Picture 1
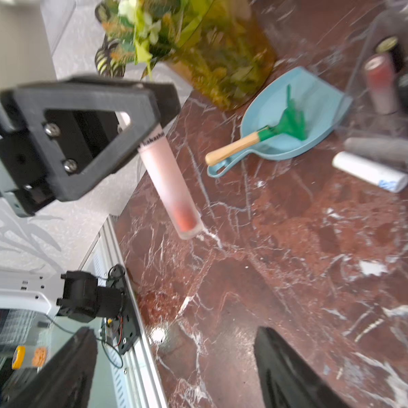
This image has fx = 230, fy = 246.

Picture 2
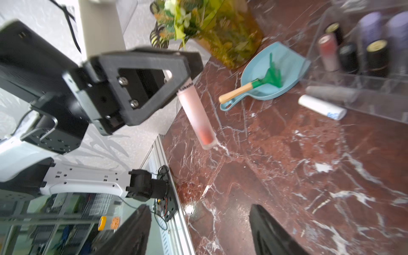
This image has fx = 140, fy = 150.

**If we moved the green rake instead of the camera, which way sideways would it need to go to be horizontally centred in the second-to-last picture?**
Left.

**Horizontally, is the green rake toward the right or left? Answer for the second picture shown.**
Right.

